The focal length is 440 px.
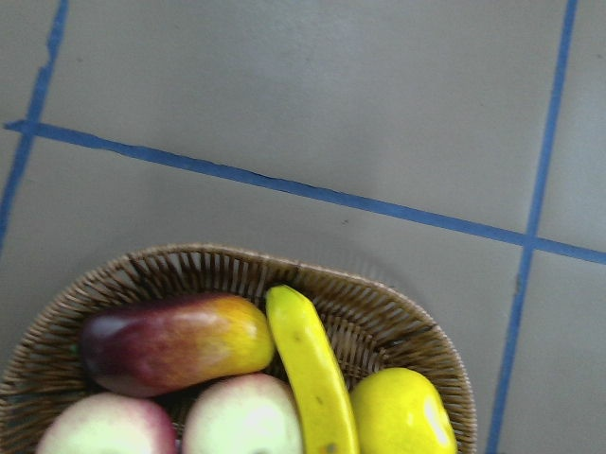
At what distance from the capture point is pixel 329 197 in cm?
34.4

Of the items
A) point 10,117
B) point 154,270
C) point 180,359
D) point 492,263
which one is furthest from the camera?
point 492,263

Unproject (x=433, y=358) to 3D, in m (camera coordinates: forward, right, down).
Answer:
(0.314, 0.093, 0.096)

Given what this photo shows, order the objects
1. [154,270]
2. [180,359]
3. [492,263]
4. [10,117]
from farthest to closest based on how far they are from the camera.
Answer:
[492,263]
[10,117]
[154,270]
[180,359]

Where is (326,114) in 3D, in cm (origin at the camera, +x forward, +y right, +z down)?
(34.7, 1.7, -8.8)

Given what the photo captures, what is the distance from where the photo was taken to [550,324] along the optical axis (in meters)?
0.368

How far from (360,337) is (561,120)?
25.4 cm

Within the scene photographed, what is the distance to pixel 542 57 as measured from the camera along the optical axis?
1.237 feet

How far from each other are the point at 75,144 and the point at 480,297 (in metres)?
0.336

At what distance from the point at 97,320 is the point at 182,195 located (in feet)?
0.350

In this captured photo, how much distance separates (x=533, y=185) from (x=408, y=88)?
13.5 cm

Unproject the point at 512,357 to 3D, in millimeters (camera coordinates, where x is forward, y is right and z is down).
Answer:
(362, 173, 109)

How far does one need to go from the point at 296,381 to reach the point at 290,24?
0.876 feet

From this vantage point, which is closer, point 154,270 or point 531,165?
point 154,270

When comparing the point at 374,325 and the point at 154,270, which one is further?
the point at 374,325

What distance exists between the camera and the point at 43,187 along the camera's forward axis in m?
0.314

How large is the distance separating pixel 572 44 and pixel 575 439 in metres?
0.340

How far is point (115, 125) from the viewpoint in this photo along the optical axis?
0.324 metres

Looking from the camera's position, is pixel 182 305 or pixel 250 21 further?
pixel 250 21

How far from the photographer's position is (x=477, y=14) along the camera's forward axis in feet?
1.214

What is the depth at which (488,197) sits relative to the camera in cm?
36.4

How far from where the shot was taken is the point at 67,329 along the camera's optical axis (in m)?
0.284

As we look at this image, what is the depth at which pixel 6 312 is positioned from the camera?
306mm
